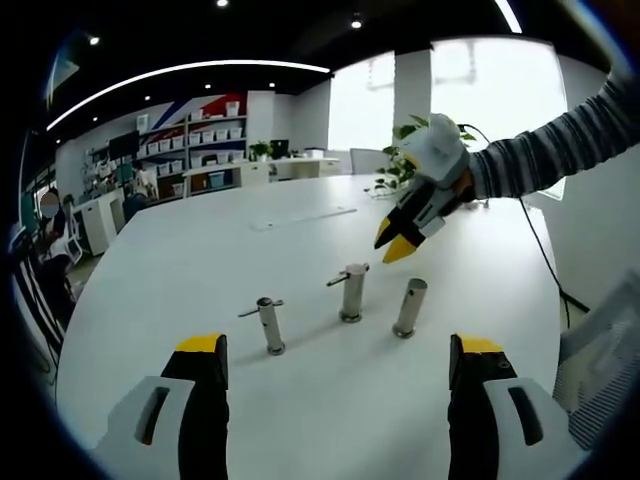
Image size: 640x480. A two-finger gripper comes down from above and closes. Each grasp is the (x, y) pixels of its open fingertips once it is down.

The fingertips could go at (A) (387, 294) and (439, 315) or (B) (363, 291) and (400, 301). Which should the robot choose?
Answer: A

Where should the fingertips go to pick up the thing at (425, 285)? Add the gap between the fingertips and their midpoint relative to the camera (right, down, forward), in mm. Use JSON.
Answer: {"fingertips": [[391, 302], [430, 313]], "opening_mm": 41, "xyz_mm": [76, 62, 193]}

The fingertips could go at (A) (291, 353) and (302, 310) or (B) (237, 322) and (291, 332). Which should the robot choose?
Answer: B

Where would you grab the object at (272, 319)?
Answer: [[228, 333], [304, 318]]

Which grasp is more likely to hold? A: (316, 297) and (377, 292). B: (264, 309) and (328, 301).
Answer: A

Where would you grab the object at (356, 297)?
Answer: [[315, 304], [375, 285]]

